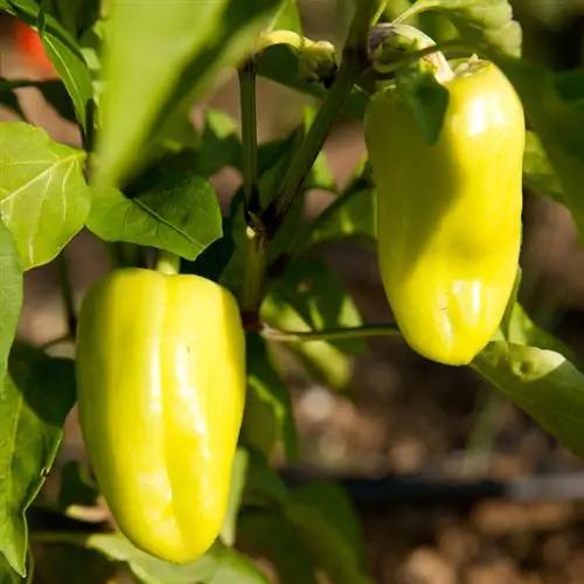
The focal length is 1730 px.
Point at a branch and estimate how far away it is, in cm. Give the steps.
Location: (331, 333)
Endpoints: (262, 335), (398, 331)
Size in pixels = √((398 - 262)² + (335 - 331)²) = 136 px
True size ≈ 5.1 cm
Depth = focal length · true size / size in pixels = 1730 · 5.1 / 136 = 64.9 cm
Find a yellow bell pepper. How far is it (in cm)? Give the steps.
Location: (449, 210)
Endpoints: (444, 362), (458, 68)
Size in pixels = √((458 - 444)² + (362 - 68)²) = 294 px
True size ≈ 9.5 cm
Depth = focal length · true size / size in pixels = 1730 · 9.5 / 294 = 55.9 cm
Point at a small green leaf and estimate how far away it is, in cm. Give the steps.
Location: (314, 313)
Endpoints: (292, 263), (342, 387)
Size in pixels = √((342 - 292)² + (387 - 263)²) = 134 px
True size ≈ 5.6 cm
Depth = focal length · true size / size in pixels = 1730 · 5.6 / 134 = 72.3 cm
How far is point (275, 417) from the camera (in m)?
0.747
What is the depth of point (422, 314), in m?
0.564
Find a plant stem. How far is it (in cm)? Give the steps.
Location: (313, 143)
Endpoints: (269, 229), (357, 54)
Size in pixels = √((357 - 269)² + (229 - 54)²) = 196 px
True size ≈ 6.4 cm
Depth = focal length · true size / size in pixels = 1730 · 6.4 / 196 = 56.5 cm
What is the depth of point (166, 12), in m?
0.431
